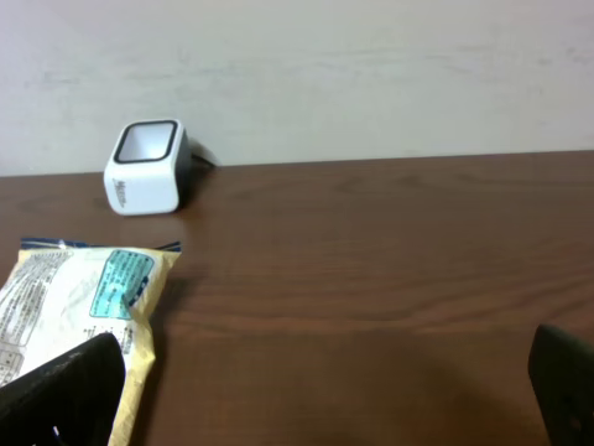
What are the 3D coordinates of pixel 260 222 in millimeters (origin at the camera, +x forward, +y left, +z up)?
(476, 42, 1)

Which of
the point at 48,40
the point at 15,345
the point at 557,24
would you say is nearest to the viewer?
the point at 15,345

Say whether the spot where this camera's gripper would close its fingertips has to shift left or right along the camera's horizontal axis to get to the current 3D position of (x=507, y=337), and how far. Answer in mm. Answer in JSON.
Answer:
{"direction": "right", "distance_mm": 154}

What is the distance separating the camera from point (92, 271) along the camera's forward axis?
0.30m

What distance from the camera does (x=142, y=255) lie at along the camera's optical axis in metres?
0.32

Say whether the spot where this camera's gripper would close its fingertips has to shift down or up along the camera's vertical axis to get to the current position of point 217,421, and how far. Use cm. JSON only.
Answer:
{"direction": "down", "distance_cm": 9.4}

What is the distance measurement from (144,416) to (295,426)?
10.2 centimetres

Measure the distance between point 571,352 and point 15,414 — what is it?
0.10 m

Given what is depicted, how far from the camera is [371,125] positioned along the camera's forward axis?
577 mm

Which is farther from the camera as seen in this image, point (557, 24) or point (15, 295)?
point (557, 24)

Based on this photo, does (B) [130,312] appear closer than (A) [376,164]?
Yes

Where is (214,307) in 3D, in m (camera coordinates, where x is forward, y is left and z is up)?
(0.356, 0.071, -0.074)

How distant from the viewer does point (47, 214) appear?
21.36 inches

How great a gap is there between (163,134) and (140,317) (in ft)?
0.99

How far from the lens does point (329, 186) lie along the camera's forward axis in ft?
1.77

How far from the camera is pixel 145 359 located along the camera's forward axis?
28.0 centimetres

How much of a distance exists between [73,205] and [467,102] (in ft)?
1.84

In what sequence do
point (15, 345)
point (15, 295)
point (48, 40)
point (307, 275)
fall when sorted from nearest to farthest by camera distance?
point (15, 345) < point (15, 295) < point (307, 275) < point (48, 40)

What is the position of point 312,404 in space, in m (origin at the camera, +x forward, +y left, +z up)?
(0.266, -0.011, -0.120)

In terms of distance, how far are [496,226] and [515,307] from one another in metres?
0.13

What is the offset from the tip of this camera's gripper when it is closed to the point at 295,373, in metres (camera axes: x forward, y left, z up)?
(0.194, 0.006, -0.073)

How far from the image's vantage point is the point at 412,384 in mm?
270

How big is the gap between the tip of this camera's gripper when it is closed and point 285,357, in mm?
218

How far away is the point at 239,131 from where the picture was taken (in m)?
0.60

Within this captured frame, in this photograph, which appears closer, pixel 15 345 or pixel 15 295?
pixel 15 345

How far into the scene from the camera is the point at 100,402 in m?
0.09

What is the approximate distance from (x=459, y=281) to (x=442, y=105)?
0.991ft
